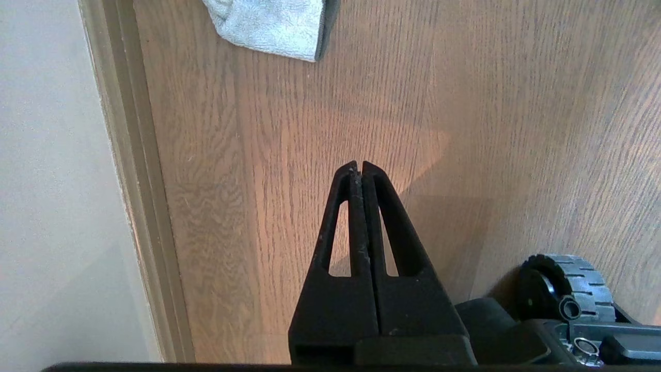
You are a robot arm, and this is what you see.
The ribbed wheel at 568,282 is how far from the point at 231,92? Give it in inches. About 20.4 inches.
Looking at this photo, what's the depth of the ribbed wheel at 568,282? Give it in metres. About 0.446 metres.
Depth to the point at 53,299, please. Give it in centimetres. It's 34.2 centimetres away.
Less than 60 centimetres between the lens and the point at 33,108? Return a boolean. True
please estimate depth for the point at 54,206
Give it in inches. Maybe 13.0 inches.
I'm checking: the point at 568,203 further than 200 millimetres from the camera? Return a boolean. True
